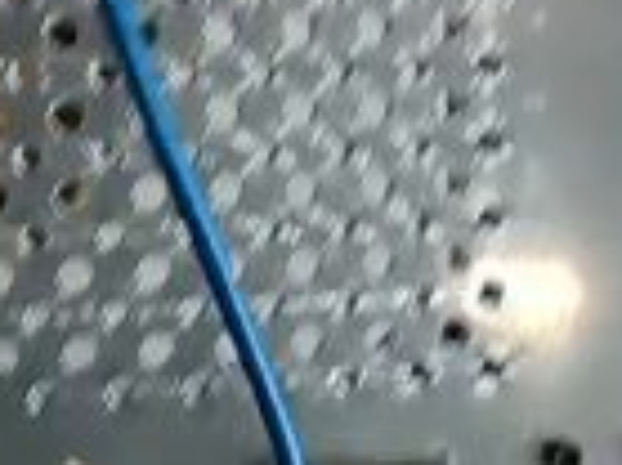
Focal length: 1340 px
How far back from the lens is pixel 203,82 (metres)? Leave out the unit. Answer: 0.350
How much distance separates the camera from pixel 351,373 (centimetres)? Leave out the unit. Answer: 35.7
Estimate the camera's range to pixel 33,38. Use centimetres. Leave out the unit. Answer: 34.3
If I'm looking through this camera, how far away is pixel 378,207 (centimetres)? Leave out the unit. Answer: 35.7
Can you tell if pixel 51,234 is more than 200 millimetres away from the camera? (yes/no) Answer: yes
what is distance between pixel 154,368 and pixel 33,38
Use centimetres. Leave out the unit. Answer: 8.8
